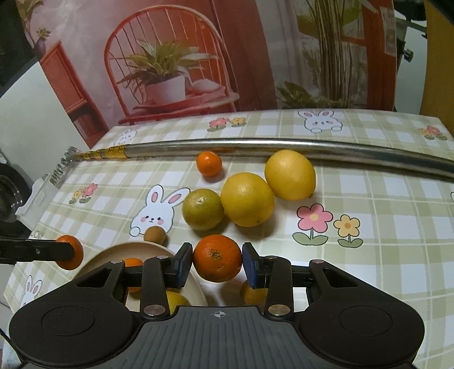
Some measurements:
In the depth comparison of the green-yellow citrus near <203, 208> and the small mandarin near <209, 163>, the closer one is the green-yellow citrus.
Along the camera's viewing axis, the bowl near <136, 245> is 24.8 cm out.
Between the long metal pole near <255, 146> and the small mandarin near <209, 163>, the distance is 7.7 cm.
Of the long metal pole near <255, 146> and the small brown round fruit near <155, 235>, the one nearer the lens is the small brown round fruit.
